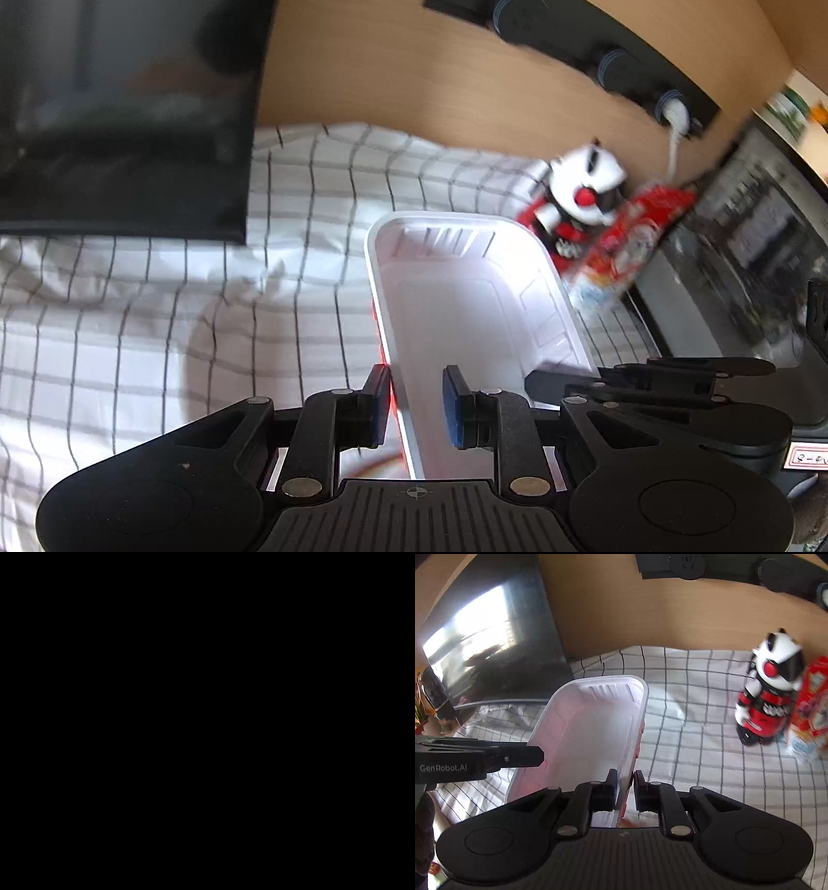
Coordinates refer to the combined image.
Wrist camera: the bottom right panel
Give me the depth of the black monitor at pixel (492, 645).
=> 0.345 m
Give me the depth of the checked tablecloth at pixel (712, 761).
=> 0.359 m
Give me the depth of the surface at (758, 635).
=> 0.278 m
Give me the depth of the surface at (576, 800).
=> 0.077 m
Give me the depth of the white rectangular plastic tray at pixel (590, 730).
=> 0.183 m
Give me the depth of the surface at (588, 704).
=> 0.201 m
